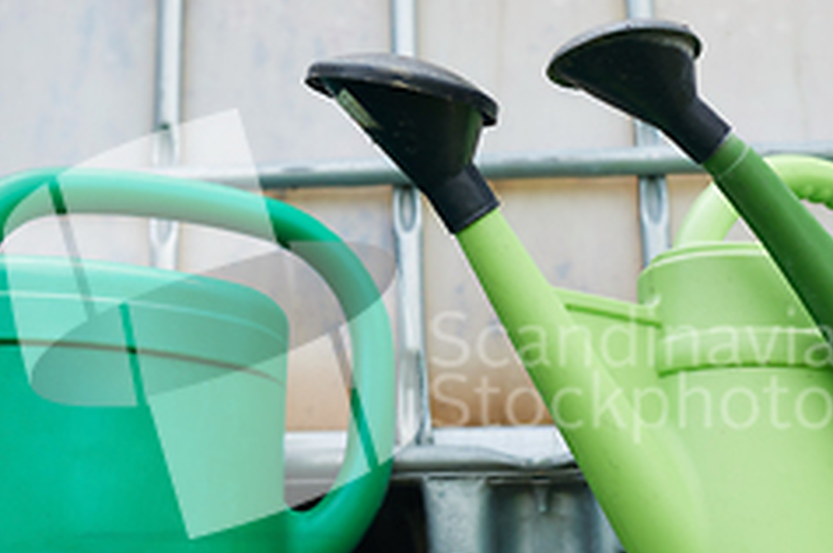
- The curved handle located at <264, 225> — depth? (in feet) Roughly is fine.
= 5
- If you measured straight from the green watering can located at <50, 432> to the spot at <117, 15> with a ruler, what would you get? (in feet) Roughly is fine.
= 2
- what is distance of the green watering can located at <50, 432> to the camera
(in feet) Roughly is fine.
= 4
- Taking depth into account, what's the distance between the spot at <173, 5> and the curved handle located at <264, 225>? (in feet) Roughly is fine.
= 1
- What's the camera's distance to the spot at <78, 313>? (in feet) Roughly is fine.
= 4
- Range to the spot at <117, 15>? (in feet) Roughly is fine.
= 6
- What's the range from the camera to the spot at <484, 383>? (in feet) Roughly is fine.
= 5
